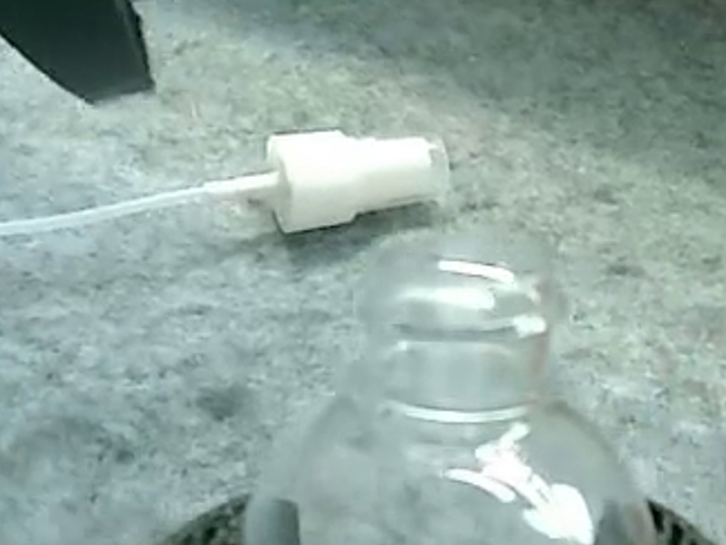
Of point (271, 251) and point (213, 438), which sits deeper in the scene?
point (271, 251)
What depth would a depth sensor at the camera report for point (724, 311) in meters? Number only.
0.236
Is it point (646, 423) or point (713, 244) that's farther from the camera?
point (713, 244)
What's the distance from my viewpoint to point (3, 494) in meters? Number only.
0.196
